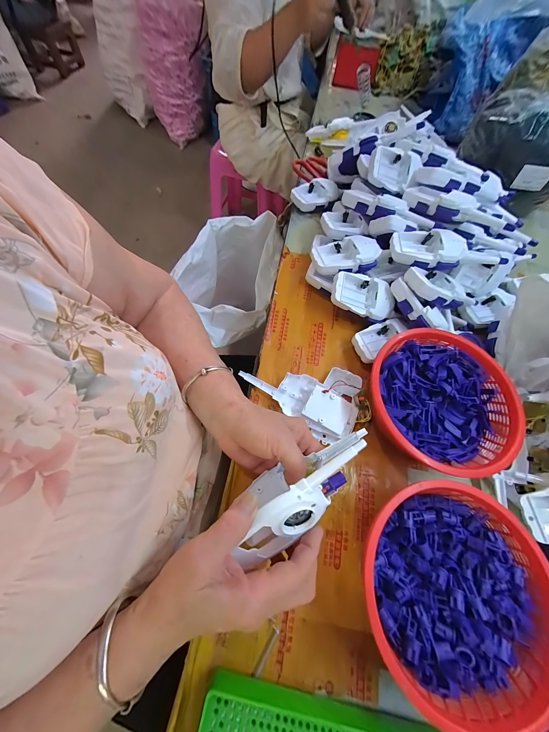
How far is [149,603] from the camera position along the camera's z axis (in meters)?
0.190

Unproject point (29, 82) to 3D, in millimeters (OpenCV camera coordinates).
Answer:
(-1514, -1749, 1568)

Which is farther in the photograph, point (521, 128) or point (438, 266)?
point (521, 128)

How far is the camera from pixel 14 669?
0.462 ft

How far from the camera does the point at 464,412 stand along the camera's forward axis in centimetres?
33.9

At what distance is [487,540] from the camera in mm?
259

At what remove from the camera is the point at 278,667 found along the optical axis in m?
0.253

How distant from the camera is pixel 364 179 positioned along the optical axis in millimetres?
481

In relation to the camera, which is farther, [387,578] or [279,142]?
[279,142]

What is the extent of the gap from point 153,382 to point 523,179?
0.778 meters

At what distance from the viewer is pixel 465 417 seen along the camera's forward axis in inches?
13.26

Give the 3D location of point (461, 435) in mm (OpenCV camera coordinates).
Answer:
(237, 89, 323)

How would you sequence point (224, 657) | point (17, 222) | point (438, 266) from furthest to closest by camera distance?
point (438, 266) → point (224, 657) → point (17, 222)

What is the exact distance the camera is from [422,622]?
23.6 cm

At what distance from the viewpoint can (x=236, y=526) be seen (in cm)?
19.7

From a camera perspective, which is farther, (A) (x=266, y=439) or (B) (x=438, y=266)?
(B) (x=438, y=266)

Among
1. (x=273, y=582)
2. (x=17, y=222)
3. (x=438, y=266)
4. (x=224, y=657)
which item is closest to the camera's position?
(x=17, y=222)

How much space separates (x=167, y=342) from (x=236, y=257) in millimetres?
543

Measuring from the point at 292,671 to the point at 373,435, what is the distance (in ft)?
0.852

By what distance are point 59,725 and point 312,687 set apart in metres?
0.211

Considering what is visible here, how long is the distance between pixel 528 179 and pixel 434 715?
811mm

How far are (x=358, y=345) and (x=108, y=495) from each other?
1.131ft

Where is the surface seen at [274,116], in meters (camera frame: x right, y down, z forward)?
(0.001, -0.801, 0.818)
